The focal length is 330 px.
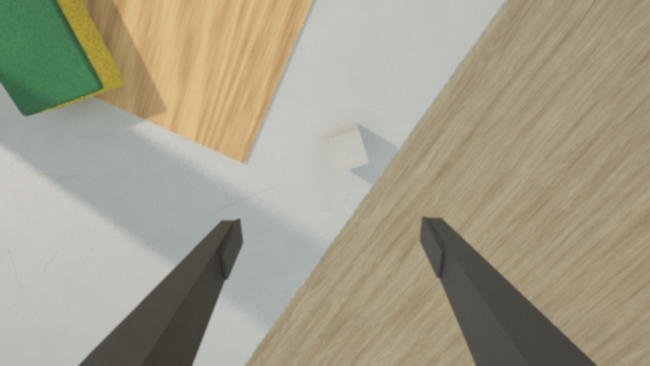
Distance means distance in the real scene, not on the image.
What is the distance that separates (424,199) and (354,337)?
56.8 cm

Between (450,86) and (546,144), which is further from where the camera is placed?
(546,144)

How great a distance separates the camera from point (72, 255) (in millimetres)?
326

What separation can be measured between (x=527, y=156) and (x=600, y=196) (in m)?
0.266

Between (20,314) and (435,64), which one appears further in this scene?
(20,314)

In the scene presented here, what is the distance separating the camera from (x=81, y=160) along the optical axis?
0.287 meters

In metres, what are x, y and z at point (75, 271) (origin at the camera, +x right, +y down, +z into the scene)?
(-0.248, 0.088, 0.333)

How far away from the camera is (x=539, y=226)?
1.003 metres

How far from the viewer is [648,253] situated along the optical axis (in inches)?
40.74

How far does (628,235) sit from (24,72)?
1.386 metres

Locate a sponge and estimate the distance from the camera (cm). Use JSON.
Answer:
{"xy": [52, 55], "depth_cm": 22.2}

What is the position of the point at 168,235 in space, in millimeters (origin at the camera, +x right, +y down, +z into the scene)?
(-148, 49, 315)

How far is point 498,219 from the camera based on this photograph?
3.266 ft

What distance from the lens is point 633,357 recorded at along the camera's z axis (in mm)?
1204

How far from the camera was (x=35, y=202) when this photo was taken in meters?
0.304

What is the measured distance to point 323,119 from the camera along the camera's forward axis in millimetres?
271

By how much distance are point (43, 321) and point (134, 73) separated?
0.978 feet

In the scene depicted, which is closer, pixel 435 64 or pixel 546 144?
pixel 435 64
